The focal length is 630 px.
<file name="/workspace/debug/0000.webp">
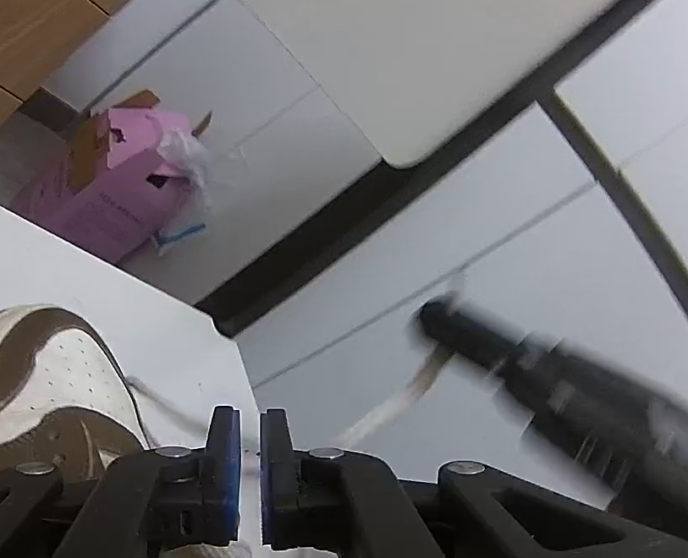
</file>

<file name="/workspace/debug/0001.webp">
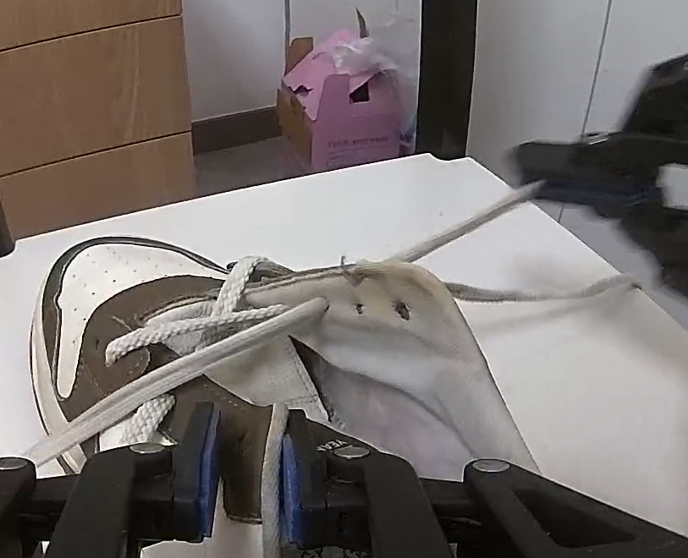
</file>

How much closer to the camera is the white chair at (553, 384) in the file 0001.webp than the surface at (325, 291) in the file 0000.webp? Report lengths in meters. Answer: 0.468 m
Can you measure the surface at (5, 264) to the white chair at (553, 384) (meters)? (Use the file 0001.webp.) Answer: about 0.302 m
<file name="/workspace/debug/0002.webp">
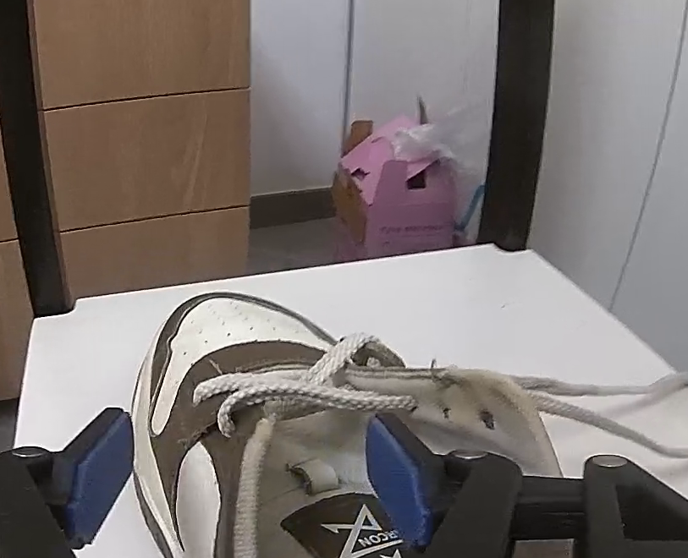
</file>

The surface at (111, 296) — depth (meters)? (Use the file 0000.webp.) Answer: about 0.389 m
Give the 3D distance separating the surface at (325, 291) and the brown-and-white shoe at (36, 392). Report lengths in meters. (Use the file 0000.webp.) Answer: about 0.547 m
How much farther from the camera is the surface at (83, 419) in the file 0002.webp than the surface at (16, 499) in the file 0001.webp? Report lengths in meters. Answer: 0.197 m
